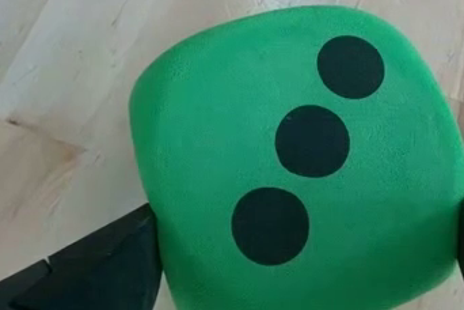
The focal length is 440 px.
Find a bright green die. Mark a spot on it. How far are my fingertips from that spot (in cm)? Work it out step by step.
Where the fingertips would meet: pixel (319, 225), depth ≈ 10.9 cm
Bright green die: pixel (301, 158), depth ≈ 10.1 cm
Ahead = object depth − fingertip depth = 10.1 − 10.9 = -0.8 cm
Right of the fingertips ≈ -0.5 cm
Down from the fingertips ≈ -1.7 cm
Distance = √(ahead² + right² + down²) = √((-0.8)² + (-0.5)² + (-1.7)²) = 1.9 cm
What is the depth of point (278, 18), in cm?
11.0
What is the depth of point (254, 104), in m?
0.103
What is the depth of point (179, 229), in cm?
9.7
